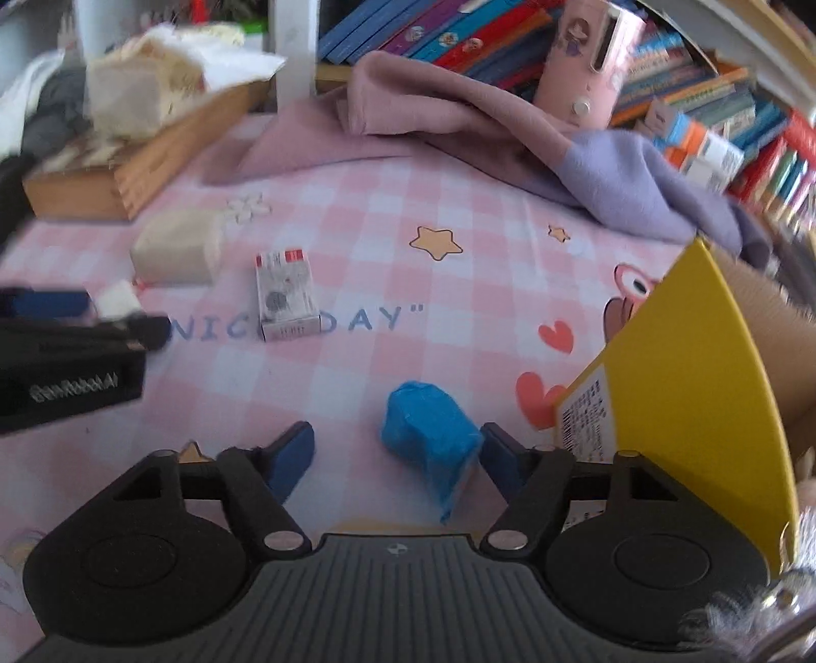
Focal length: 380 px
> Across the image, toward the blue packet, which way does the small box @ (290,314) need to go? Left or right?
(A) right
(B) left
A
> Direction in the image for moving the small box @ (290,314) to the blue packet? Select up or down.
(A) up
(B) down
B
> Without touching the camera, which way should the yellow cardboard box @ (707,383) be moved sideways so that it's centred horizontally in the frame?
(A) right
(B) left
B
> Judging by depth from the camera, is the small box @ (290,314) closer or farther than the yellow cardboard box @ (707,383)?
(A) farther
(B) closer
A
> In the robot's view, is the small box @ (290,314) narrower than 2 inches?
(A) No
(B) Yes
B
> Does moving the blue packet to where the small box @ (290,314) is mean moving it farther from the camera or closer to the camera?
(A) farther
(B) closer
A
